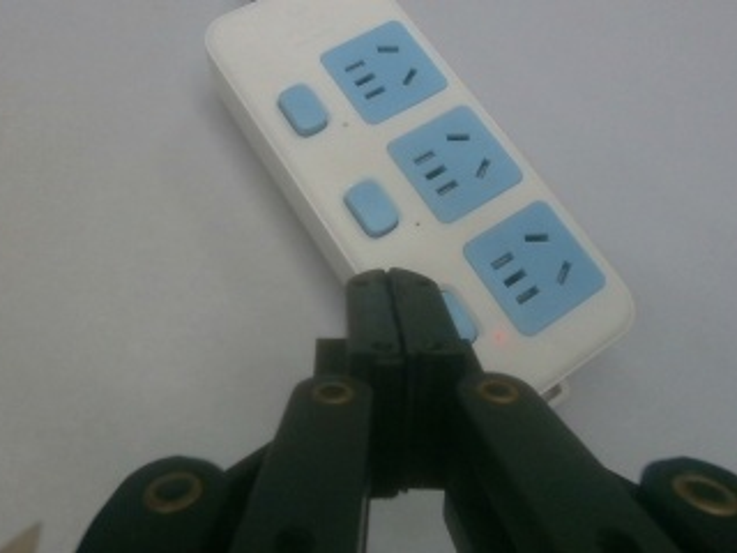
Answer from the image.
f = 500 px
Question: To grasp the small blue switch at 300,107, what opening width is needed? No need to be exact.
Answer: Roughly 13 mm.

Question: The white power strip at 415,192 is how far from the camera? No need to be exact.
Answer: The depth is 157 mm.

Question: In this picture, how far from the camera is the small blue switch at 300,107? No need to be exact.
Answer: About 163 mm from the camera.

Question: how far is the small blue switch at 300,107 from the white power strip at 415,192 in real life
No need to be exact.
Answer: About 47 mm apart.

